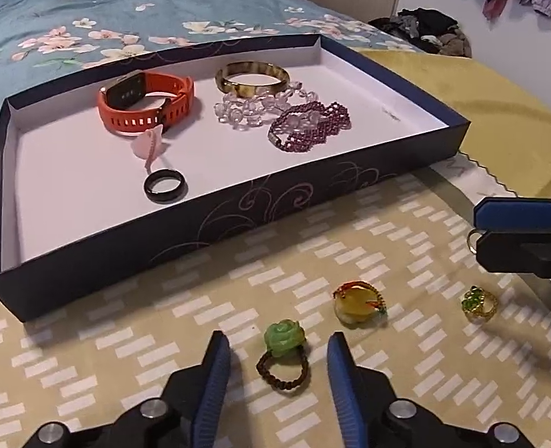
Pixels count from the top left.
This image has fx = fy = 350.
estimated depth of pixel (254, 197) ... 6.0 in
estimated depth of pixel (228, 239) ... 6.4 in
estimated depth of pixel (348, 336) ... 5.3 in
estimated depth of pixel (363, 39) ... 29.4 in
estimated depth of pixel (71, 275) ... 4.7 in
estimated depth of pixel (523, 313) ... 5.8 in
